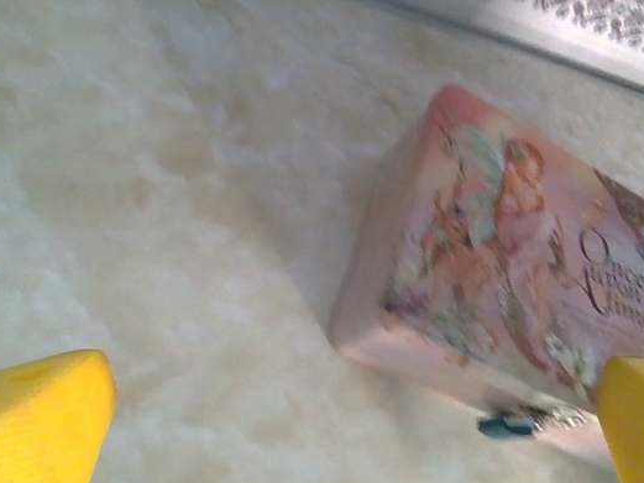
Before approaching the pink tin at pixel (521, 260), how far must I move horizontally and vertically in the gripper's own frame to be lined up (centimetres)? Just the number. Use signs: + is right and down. (9.8, 8.4)
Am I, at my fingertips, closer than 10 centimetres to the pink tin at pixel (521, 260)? No
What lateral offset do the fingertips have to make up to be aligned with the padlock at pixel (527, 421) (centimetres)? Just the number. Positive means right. 10.1
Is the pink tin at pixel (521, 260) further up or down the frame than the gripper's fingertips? Up
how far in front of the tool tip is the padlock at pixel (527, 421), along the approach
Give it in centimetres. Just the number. 12.8
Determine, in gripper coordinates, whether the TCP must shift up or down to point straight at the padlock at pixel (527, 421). down
